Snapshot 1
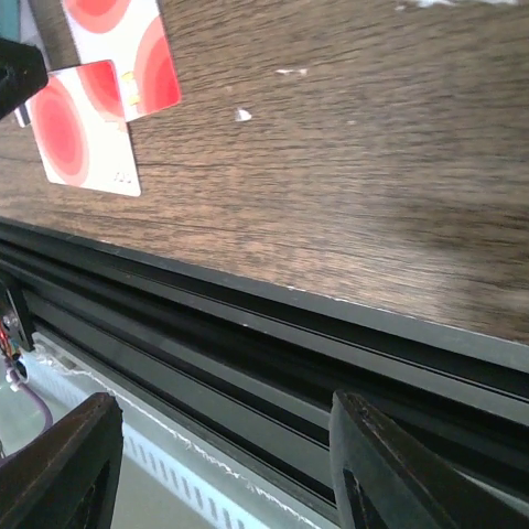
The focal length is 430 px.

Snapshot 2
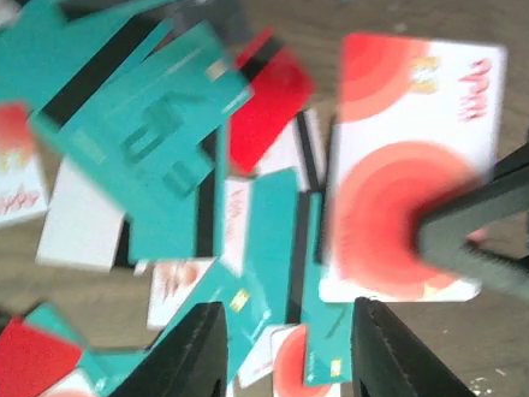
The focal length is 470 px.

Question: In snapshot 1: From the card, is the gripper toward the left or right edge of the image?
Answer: right

